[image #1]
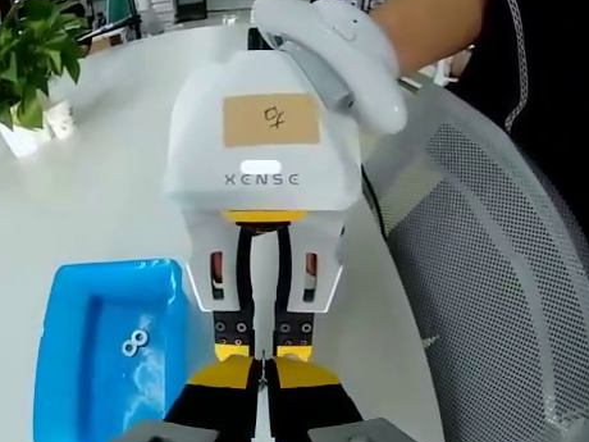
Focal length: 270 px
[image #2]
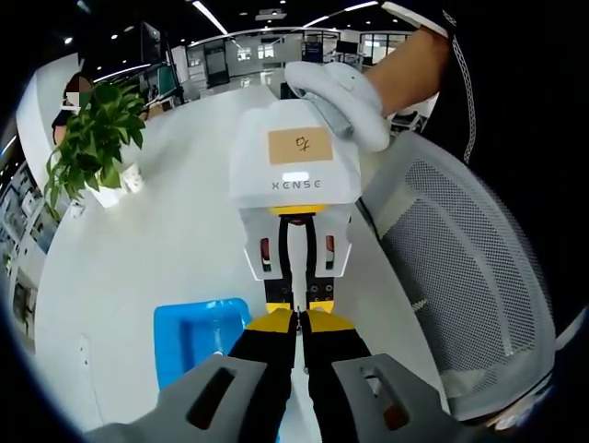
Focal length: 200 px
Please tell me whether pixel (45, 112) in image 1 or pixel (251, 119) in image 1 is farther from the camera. Pixel (45, 112) in image 1
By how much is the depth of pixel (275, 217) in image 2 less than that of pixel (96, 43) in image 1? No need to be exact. 1581 millimetres
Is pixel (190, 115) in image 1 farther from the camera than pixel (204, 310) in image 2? No
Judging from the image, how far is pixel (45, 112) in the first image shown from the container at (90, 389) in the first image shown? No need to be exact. About 493 millimetres
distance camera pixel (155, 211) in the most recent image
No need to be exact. About 350 millimetres
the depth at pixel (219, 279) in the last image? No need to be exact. About 253 millimetres
